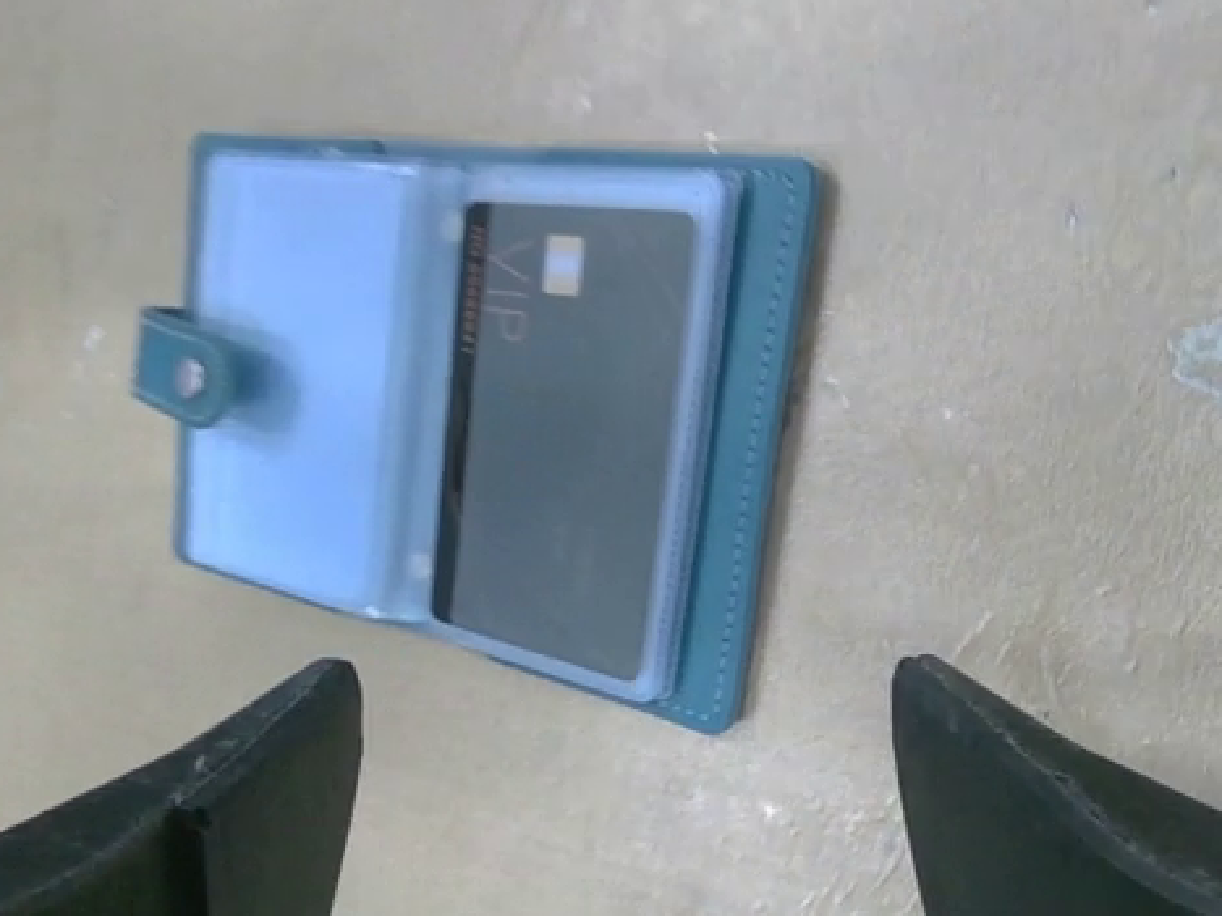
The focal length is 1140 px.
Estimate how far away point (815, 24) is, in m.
0.194
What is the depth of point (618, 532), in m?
0.213
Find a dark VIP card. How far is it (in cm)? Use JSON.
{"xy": [579, 281], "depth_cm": 21.1}
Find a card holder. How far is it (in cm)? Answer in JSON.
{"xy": [433, 359], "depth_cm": 23.2}
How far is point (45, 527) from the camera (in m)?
0.331
